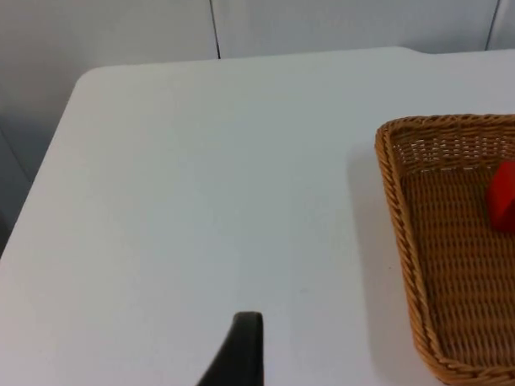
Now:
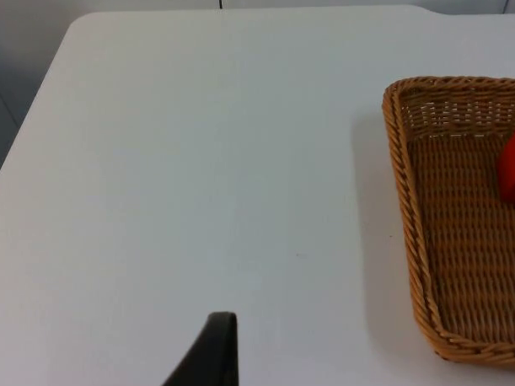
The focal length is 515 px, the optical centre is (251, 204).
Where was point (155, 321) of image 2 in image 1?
[169, 359]
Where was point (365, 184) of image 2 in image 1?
[363, 218]
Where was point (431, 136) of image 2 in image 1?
[422, 171]
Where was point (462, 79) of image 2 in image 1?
[448, 117]
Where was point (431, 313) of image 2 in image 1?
[430, 341]
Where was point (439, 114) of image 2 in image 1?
[429, 150]
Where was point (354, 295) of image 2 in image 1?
[357, 326]
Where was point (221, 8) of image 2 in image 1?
[219, 58]
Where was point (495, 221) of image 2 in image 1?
[487, 249]
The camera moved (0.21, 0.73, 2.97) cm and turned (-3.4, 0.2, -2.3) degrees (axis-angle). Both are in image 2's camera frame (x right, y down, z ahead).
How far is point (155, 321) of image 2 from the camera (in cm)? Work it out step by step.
Match in image 1: (169, 359)
Lens distortion: small
Without the rotation = (169, 359) rotated by (3.4, -0.2, 2.3) degrees = (163, 323)
Shift in x = 163 - 155 = 8 px, too small to triangulate
Estimated depth ≈ 43.1 cm
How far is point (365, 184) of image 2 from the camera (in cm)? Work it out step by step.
Match in image 1: (363, 218)
Lens distortion: small
Without the rotation = (363, 218) rotated by (3.4, -0.2, 2.3) degrees = (361, 192)
Shift in y = 192 - 184 = 8 px, too small to triangulate
Estimated depth ≈ 51.7 cm
